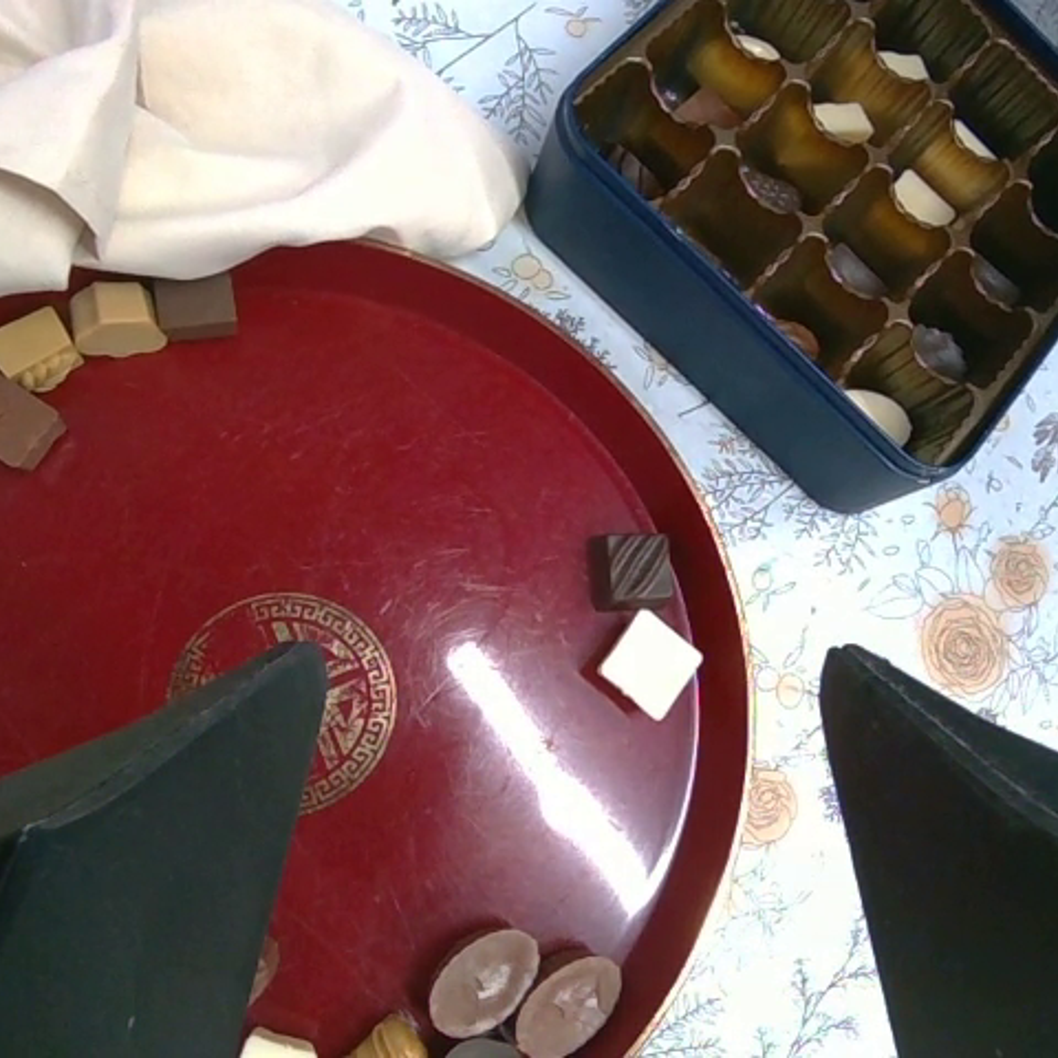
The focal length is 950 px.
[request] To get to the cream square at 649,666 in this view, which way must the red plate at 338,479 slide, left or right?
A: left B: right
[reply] B: right
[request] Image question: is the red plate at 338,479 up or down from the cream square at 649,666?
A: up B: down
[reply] A: up
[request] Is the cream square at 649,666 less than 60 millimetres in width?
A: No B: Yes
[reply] B: Yes
